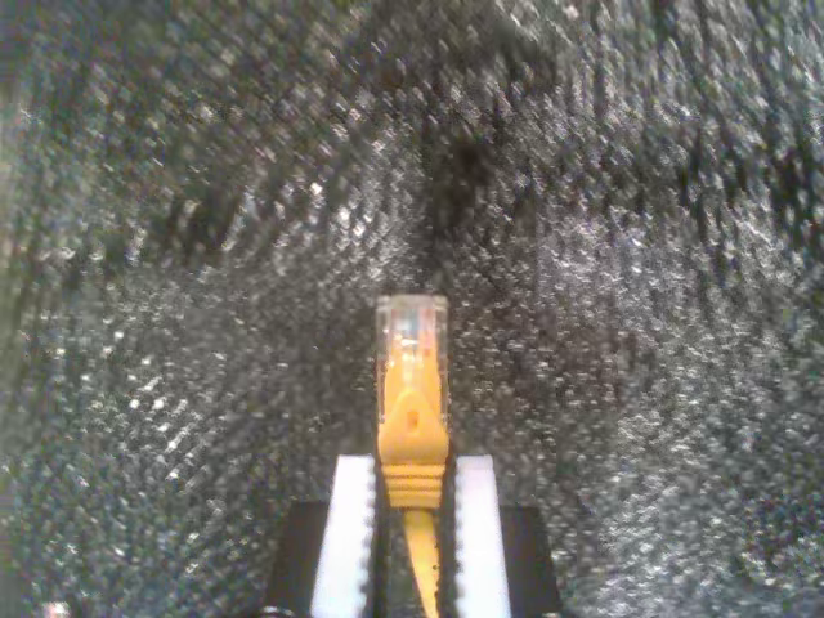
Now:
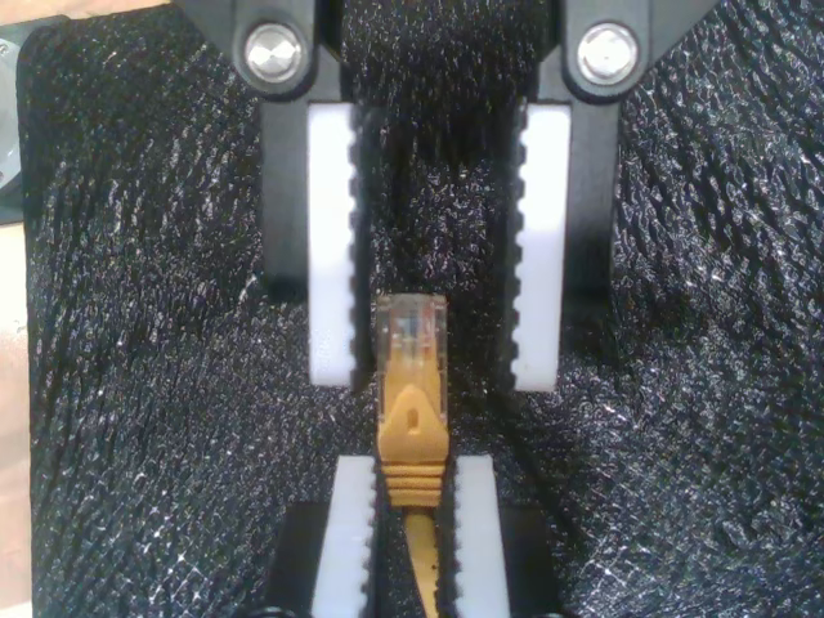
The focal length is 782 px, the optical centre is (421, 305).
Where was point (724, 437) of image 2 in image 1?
[759, 461]
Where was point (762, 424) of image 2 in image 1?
[804, 453]
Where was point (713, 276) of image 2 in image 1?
[783, 277]
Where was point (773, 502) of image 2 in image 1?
[801, 540]
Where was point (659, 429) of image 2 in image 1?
[688, 442]
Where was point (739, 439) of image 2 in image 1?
[776, 466]
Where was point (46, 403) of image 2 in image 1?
[12, 313]
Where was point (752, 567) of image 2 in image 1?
[766, 605]
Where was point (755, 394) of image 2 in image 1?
[804, 419]
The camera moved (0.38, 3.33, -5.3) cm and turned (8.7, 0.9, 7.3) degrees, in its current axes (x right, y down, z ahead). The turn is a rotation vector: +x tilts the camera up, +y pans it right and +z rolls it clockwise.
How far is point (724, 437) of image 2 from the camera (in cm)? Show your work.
In image 1: (759, 461)
Lens distortion: small
Corrected for the turn = (759, 461) rotated by (-8.7, -0.9, -7.3) degrees = (783, 542)
Disparity in y = 542 - 437 = 105 px
Pixels from centre = 542 - 305 = 237 px
Depth = (focal length * move down - pixels from centre * move ahead) / disparity = (782 * 3.33 - 237 * (-5.3)) / 105 = (2604.06 - (-1256.1)) / 105 = 3860.16 / 105 = 36.8 cm
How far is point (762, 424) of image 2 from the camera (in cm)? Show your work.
In image 1: (804, 453)
Lens distortion: small
Corrected for the turn = (804, 453) rotated by (-8.7, -0.9, -7.3) degrees = (826, 527)
Disparity in y = 527 - 424 = 103 px
Pixels from centre = 527 - 305 = 222 px
Depth = (focal length * move down - pixels from centre * move ahead) / disparity = (782 * 3.33 - 222 * (-5.3)) / 103 = (2604.06 - (-1176.6)) / 103 = 3780.66 / 103 = 36.7 cm
